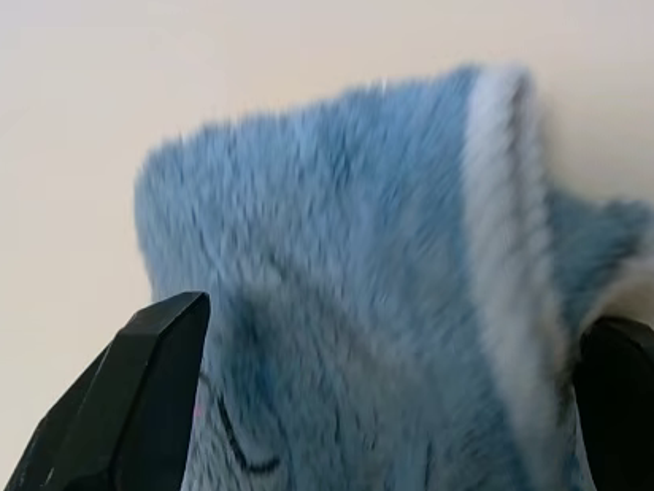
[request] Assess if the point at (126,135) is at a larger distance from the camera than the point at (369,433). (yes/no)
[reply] yes
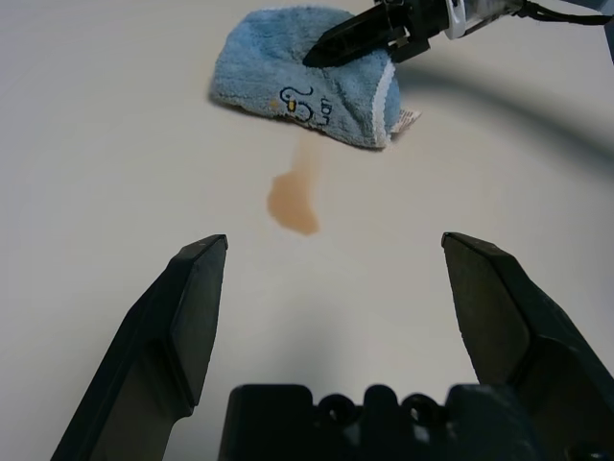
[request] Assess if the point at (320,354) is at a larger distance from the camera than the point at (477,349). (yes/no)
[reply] yes
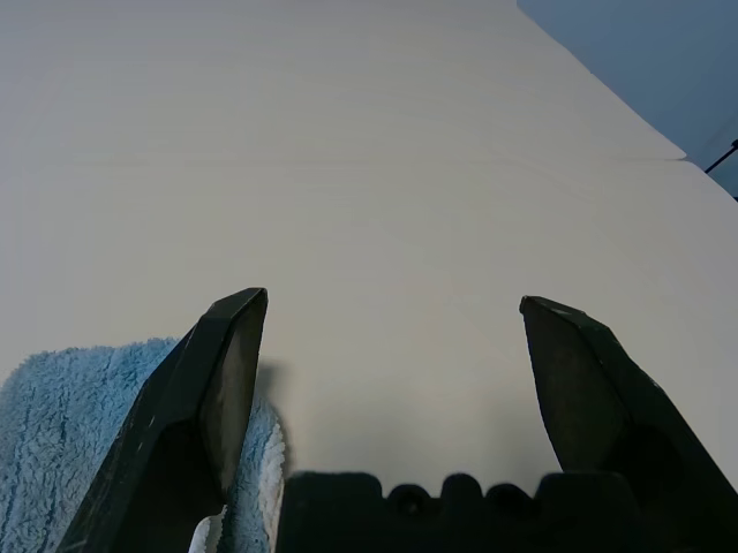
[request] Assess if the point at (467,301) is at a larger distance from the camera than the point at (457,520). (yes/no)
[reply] yes
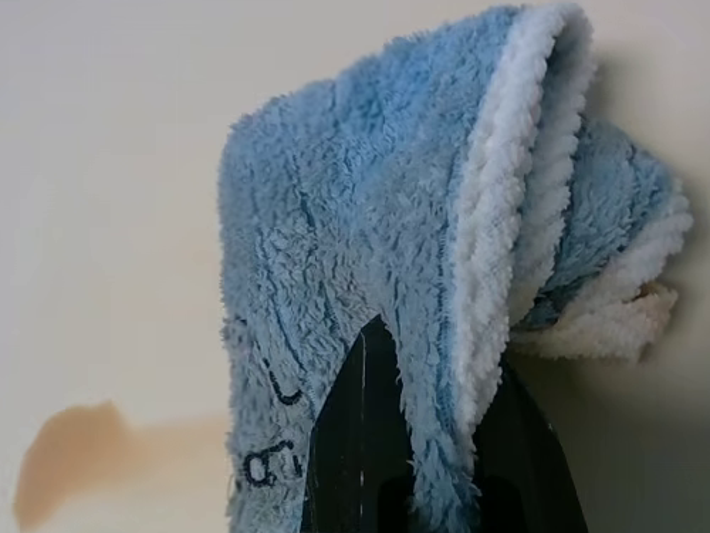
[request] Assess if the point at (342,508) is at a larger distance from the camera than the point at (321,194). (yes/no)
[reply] no
